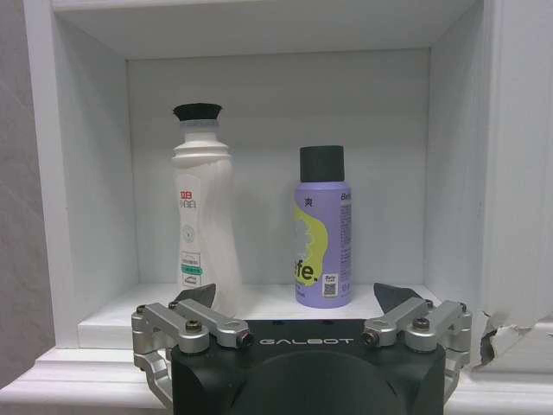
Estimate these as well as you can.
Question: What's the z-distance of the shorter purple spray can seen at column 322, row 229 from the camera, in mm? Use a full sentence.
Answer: From where the picture was taken, the shorter purple spray can seen at column 322, row 229 is about 247 mm away.

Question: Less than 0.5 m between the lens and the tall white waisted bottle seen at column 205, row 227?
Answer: yes

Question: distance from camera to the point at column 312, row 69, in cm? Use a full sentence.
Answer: In this image, the depth of the point at column 312, row 69 is roughly 28.9 cm.

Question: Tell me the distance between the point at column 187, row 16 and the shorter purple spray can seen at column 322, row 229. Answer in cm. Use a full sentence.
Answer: The distance separating the point at column 187, row 16 and the shorter purple spray can seen at column 322, row 229 is roughly 17.4 cm.

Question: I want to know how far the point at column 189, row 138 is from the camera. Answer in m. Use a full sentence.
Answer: The point at column 189, row 138 sits 0.229 m from the camera.

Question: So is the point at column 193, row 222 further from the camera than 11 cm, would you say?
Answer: yes

